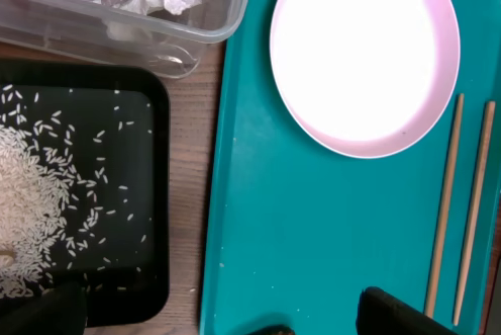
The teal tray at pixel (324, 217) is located 237 millimetres from the end effector's fingertips.
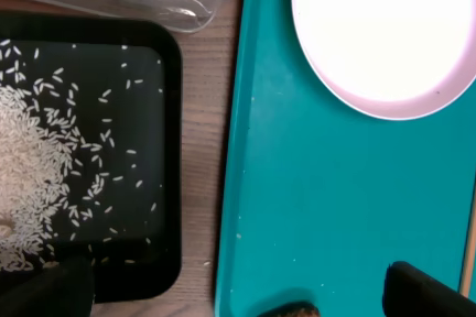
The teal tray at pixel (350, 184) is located 237 millimetres from the end effector's fingertips.
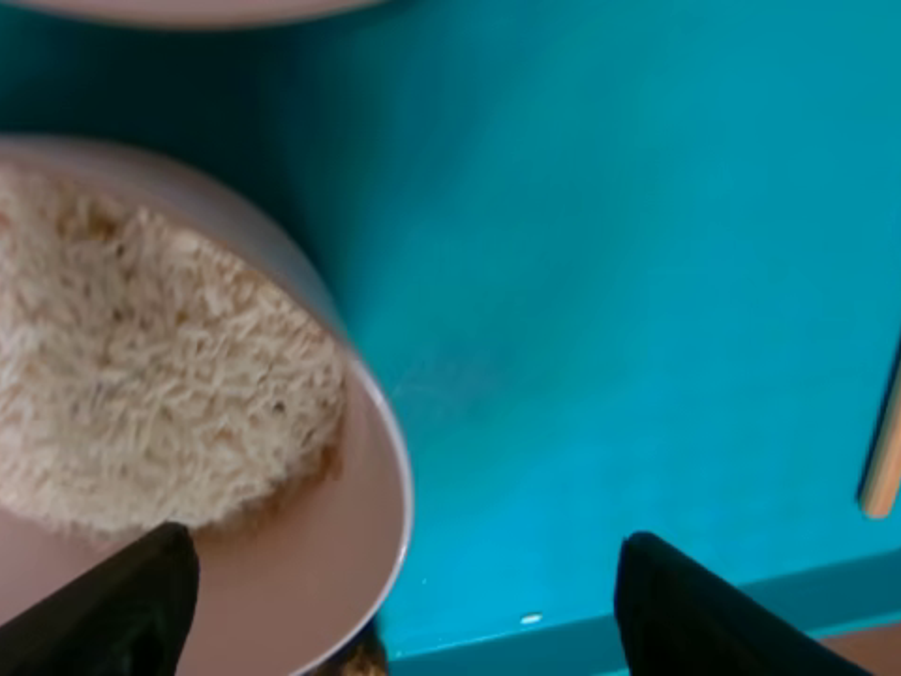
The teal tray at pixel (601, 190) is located 81 millimetres from the end effector's fingertips.
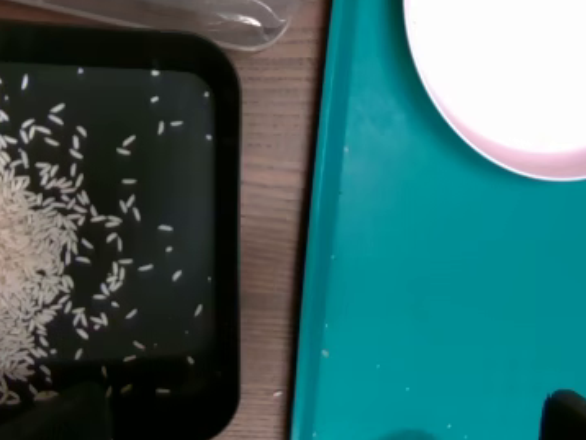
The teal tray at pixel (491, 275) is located 237 millimetres from the end effector's fingertips.
